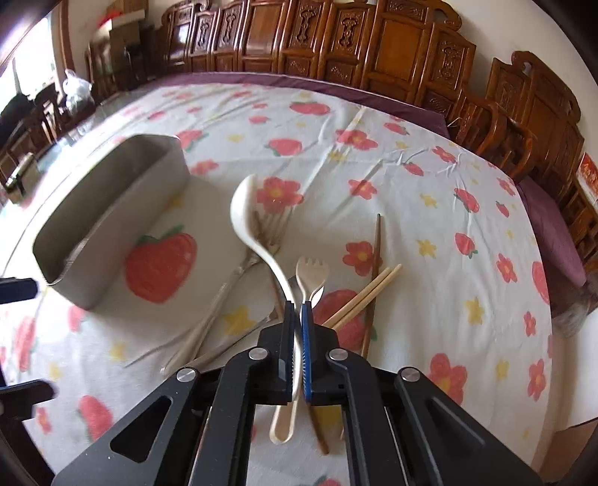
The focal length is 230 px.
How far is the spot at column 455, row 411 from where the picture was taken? Approx. 4 cm.
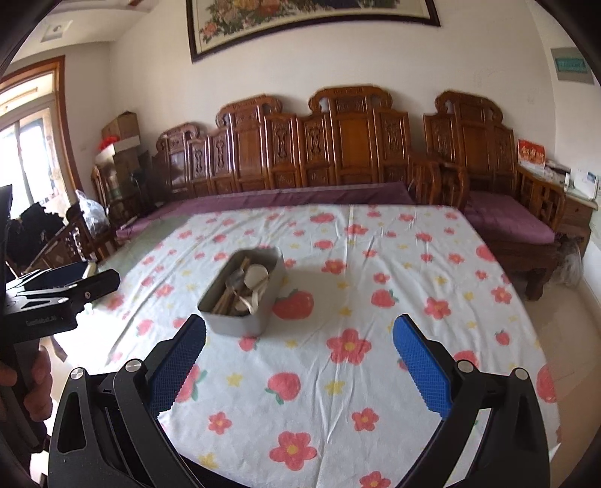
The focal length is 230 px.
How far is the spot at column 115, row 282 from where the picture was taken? Approx. 15 cm.
